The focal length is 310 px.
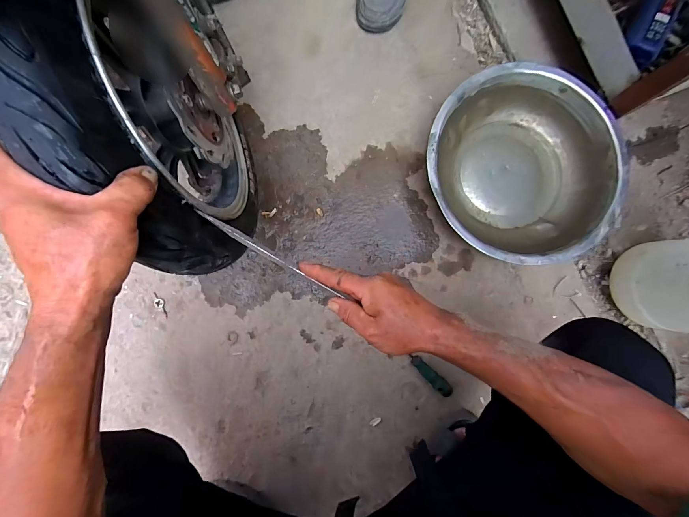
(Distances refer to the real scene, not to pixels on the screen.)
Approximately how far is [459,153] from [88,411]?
68.1 cm

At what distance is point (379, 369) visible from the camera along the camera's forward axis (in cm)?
62.0

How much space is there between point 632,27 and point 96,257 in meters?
0.904

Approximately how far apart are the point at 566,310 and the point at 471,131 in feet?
1.426

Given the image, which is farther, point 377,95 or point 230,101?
point 377,95

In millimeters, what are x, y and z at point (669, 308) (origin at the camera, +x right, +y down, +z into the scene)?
(564, 87, 532)

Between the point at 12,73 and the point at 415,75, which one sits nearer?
the point at 12,73

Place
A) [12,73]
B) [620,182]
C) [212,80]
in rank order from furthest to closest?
[620,182] → [212,80] → [12,73]

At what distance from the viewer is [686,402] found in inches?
24.03

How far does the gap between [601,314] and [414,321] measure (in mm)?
617

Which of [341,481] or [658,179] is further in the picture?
[658,179]

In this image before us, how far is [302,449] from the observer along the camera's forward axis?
1.981 ft

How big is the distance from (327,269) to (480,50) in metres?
0.724

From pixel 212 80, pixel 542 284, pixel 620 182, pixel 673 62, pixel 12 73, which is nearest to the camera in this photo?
pixel 12 73

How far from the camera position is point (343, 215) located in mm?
646

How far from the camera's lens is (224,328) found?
620 millimetres

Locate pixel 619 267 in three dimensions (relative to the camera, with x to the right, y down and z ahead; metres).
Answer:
(0.557, 0.018, 0.622)

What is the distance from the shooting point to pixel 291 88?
26.25 inches

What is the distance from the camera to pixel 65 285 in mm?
206

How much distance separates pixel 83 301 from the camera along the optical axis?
211 mm

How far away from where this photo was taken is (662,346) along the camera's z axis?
2.142ft

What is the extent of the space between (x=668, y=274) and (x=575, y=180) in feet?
0.731

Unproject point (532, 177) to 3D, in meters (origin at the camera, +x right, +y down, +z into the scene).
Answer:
(0.385, -0.166, 0.628)
